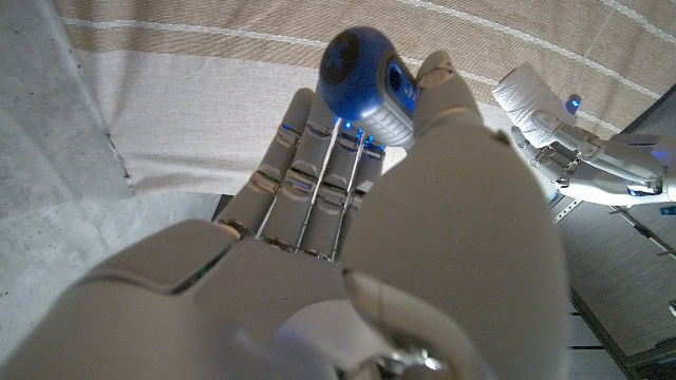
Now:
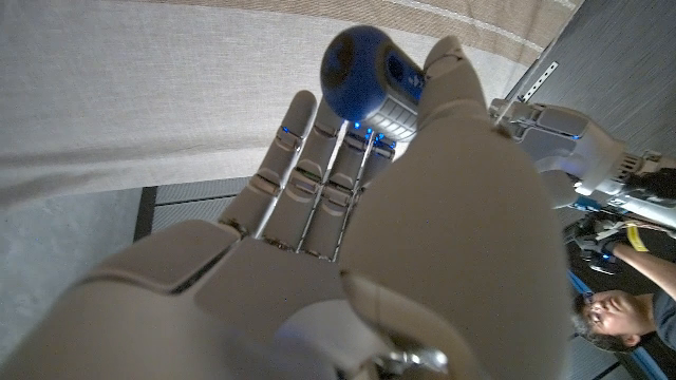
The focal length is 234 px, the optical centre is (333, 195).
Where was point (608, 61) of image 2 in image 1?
out of view
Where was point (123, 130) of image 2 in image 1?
[238, 148]
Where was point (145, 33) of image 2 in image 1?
[278, 83]
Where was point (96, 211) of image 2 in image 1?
[186, 212]
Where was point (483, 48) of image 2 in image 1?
hidden
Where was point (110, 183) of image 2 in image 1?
[214, 187]
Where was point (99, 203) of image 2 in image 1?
[190, 206]
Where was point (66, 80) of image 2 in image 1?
[218, 108]
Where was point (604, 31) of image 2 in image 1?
out of view
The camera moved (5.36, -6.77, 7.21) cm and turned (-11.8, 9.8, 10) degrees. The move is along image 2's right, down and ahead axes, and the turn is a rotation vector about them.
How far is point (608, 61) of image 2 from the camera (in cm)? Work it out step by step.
In image 1: out of view, so can't triangulate
Estimated depth ≈ 153.7 cm
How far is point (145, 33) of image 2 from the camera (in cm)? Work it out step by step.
In image 1: (278, 83)
Lens distortion: small, but non-square pixels can throw off triangulation
Estimated depth ≈ 43.2 cm
